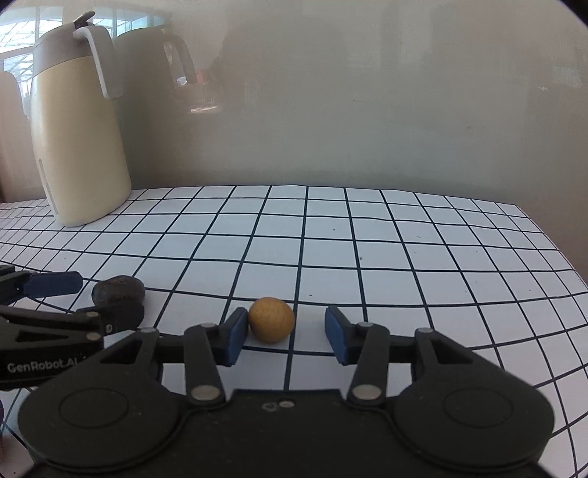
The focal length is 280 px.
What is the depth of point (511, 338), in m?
0.139
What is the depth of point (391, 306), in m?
0.178
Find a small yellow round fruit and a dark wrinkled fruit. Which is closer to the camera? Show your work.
Small yellow round fruit: at (270, 316), depth: about 13.7 cm
Dark wrinkled fruit: at (121, 288), depth: about 16.4 cm
Compare the depths: 13.7 < 16.4
Closer to the camera: small yellow round fruit
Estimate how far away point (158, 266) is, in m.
0.219
